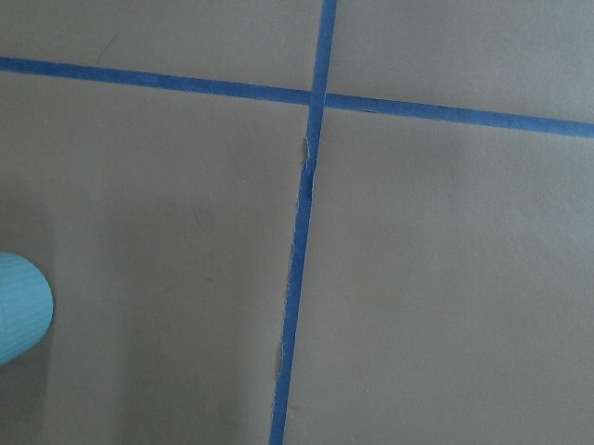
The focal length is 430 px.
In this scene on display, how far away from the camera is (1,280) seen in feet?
0.901

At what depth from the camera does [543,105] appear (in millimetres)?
301

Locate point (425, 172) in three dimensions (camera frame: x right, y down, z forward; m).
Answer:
(0.091, -0.034, 0.305)

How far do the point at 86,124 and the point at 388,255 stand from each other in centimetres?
23.7

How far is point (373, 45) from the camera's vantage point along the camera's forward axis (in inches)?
11.89

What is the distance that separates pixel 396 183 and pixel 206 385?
7.99 inches

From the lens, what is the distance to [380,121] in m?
0.304

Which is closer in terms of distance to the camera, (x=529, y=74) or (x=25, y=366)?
(x=529, y=74)

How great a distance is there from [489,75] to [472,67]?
0.043 feet

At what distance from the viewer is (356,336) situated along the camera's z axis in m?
0.313

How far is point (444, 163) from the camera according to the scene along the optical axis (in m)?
0.305

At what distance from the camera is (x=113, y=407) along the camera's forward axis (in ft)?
1.048

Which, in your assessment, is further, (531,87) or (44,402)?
(44,402)

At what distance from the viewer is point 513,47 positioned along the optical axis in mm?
300

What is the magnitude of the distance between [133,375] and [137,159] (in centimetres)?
15.9

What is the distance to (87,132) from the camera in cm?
31.0

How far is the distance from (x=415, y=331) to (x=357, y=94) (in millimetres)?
176

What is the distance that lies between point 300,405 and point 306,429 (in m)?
0.019

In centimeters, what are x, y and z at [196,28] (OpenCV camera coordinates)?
(-7.2, -13.7, 30.4)

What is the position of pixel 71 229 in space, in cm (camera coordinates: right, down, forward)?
(-16.6, 0.6, 31.4)
